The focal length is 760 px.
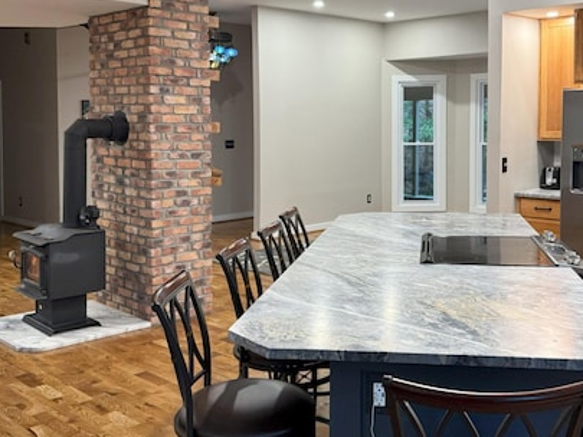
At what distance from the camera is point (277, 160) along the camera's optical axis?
9221mm

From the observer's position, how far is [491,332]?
203 centimetres

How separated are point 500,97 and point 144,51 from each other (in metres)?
2.70

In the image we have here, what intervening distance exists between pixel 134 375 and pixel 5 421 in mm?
831

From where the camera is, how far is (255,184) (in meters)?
9.12

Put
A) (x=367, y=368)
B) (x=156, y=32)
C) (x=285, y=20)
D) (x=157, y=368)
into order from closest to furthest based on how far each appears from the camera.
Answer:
(x=367, y=368) → (x=157, y=368) → (x=156, y=32) → (x=285, y=20)

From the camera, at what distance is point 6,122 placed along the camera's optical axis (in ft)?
36.6

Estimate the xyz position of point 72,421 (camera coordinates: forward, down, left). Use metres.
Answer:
(3.88, 1.02, 1.09)

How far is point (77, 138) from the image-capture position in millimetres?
5499

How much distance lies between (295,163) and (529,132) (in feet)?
12.6

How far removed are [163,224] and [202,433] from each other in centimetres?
350

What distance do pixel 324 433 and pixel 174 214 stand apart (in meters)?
2.58

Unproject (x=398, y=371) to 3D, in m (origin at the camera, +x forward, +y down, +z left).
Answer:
(2.03, 0.41, -0.29)

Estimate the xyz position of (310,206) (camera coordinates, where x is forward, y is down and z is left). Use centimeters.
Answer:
(970, -15, -24)

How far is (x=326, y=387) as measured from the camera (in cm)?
428

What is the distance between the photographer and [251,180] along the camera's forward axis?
38.0 ft

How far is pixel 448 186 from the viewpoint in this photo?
10.6 meters

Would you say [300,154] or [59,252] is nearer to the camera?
[59,252]

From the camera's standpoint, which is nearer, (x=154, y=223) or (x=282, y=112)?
(x=154, y=223)

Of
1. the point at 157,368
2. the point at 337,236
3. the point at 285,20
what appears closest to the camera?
the point at 337,236

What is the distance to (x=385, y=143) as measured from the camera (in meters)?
10.6

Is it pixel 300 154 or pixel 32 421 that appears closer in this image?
pixel 32 421

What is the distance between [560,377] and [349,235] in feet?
6.44
